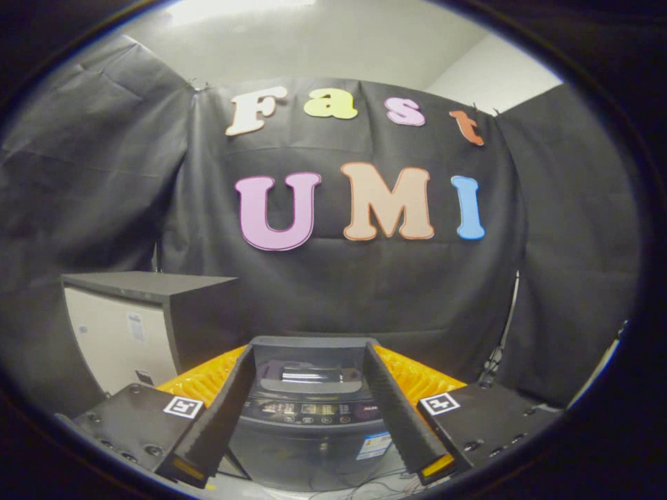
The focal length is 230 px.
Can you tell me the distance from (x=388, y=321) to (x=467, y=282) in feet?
1.245

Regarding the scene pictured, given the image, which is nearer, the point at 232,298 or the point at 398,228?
the point at 232,298

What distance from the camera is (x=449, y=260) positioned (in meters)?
0.811

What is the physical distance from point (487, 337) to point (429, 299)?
1.482ft

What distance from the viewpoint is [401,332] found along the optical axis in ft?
2.601

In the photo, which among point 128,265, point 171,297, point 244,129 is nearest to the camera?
point 171,297

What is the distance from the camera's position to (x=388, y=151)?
807mm

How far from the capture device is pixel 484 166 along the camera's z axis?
33.34 inches

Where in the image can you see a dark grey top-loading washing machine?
(308,423)

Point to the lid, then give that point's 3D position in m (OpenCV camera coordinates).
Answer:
[308, 357], at (-0.061, 0.329, 0.541)

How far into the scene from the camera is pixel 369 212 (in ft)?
2.574

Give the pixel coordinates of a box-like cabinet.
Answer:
[121,333]

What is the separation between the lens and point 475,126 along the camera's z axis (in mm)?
857

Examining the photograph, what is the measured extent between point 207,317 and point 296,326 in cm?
45.6

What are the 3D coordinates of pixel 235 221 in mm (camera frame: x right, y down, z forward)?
(-357, -125, 774)

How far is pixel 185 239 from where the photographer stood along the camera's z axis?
70.8 centimetres

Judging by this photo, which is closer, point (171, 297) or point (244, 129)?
point (171, 297)

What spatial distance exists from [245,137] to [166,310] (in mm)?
831

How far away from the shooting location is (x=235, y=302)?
543 mm

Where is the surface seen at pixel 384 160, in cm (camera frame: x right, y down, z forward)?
(20.3, -39.8, 80.2)
